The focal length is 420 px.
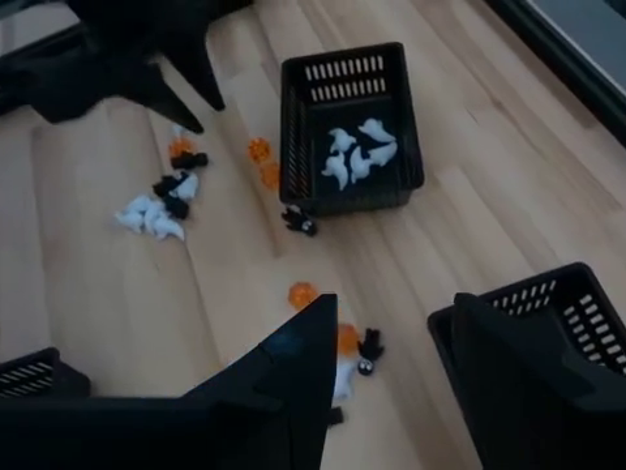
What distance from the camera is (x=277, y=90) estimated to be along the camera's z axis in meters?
0.460

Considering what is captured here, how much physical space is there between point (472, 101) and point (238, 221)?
25.2cm

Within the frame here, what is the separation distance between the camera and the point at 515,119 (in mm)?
378

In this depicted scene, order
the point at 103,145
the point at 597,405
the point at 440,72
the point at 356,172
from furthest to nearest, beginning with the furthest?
the point at 103,145
the point at 440,72
the point at 356,172
the point at 597,405

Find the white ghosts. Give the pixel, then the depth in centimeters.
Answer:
[355, 149], 39.2 centimeters

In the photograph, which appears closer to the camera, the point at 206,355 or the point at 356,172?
the point at 206,355

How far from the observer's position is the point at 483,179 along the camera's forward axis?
36.0 centimetres

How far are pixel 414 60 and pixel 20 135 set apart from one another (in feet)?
1.481

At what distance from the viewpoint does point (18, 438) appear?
0.039 meters

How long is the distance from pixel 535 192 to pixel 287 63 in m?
0.245

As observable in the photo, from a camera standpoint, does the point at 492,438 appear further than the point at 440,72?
No

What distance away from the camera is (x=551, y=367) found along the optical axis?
63 mm

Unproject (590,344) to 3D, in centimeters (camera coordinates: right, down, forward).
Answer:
(19.1, 7.5, 27.3)

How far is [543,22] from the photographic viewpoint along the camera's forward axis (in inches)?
15.53

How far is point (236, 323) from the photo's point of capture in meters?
0.359

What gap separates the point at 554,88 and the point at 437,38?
0.133m

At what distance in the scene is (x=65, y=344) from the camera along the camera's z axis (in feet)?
1.270

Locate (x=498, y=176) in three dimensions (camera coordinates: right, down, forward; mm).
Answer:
(164, -51, 358)
